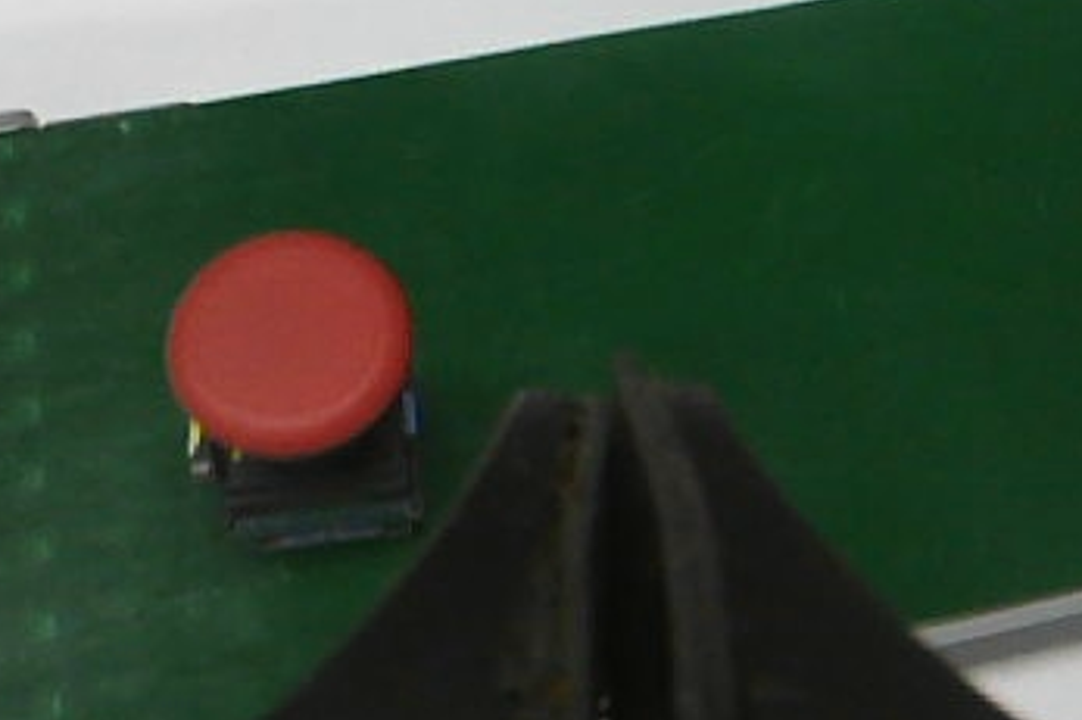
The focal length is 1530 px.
Is the red button's width under 6 cm? Return a boolean. Answer: true
Depth of the red button from the viewer? Answer: roughly 25.0 cm
